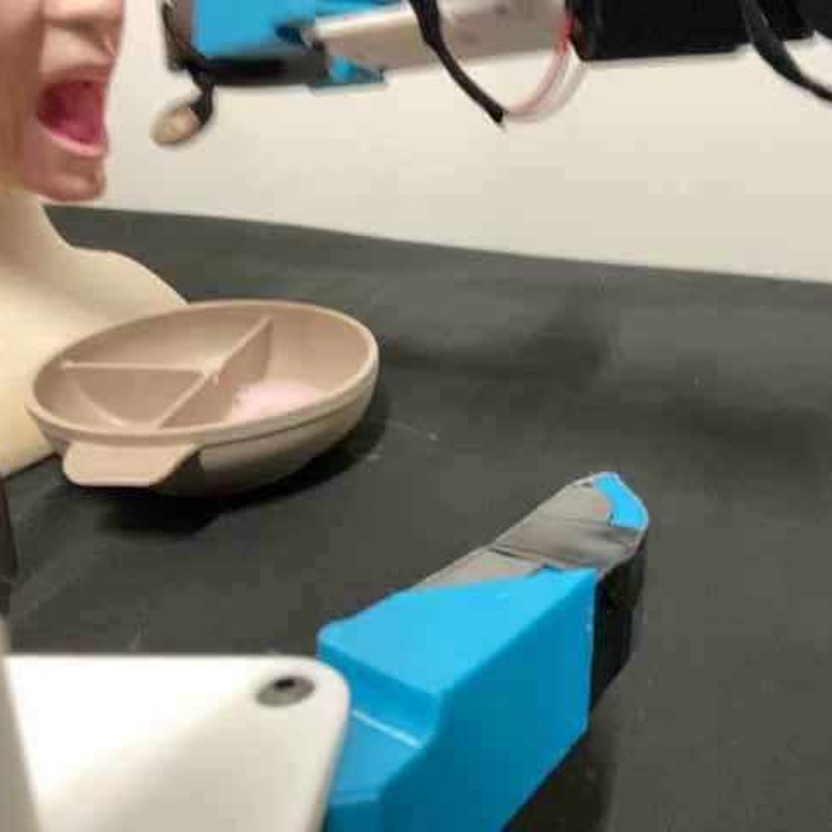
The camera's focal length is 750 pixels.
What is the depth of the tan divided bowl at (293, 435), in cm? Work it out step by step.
Real size ≈ 16.8 cm
Edge pixels: (30, 397), (371, 397)
Apparent size = 371 - 30 = 341 px
Distance from the camera = focal length * real size / apparent size = 750 * 16.8 / 341 = 37.0 cm
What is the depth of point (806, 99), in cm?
58.3
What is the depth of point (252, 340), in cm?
46.8
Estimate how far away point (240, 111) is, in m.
0.746
